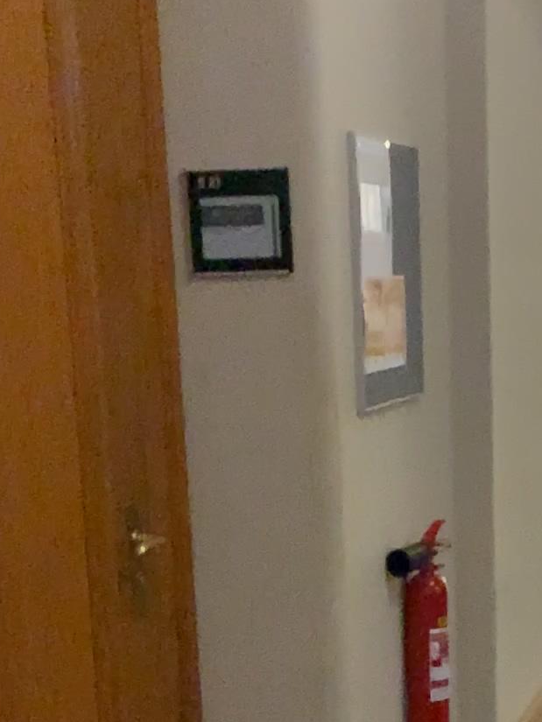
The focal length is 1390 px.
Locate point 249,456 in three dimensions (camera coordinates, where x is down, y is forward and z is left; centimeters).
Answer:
(20, 297, 5)

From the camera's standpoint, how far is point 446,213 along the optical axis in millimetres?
3682

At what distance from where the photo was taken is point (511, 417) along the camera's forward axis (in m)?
3.93

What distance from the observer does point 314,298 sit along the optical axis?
2928 millimetres

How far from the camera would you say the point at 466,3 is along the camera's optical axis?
3.76m

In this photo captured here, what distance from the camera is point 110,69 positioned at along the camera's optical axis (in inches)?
110

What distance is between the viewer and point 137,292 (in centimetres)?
284

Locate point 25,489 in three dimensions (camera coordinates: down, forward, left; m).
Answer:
(0.23, 2.46, 0.42)

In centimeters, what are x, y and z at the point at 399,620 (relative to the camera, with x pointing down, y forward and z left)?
(62, 329, -31)

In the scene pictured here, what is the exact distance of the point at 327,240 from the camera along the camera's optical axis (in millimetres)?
2946

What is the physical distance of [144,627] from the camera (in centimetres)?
279

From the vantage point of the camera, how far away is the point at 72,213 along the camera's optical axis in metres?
2.64
